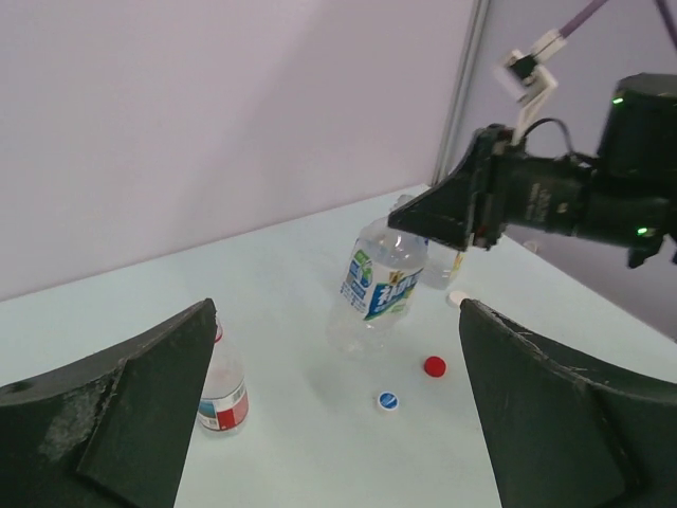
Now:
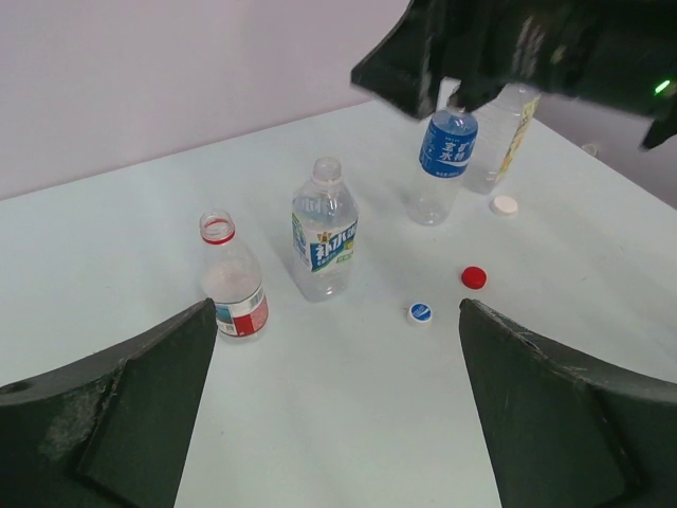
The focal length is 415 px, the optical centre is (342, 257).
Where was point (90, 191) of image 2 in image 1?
[80, 293]
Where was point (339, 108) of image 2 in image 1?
[310, 214]
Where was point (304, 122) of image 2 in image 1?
[279, 227]
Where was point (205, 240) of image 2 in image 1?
hidden
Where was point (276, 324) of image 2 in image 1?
[255, 417]
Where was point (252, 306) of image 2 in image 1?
[234, 400]
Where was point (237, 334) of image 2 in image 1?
[219, 428]
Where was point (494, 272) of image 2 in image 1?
[452, 361]
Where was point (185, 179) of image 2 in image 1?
[170, 280]
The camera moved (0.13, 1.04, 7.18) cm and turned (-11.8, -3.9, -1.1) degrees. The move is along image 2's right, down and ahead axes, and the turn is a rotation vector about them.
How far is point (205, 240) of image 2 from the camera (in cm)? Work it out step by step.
Same point in image 1: hidden, so can't triangulate
Depth ≈ 37.4 cm
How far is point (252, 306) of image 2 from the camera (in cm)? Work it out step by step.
Same point in image 1: (234, 400)
Lens distortion: small
Corrected for the turn = (234, 400) rotated by (11.8, 3.9, 1.1) degrees = (266, 306)
Parallax in x = 266 - 252 = 14 px
Pixels from centre = 266 - 342 = -76 px
Depth = (focal length · move right - pixels from centre · move ahead) / parallax = (415 · 0.13 - (-76) · 7.18) / 14 = (53.95 - (-545.68)) / 14 = 599.63 / 14 = 42.8 cm
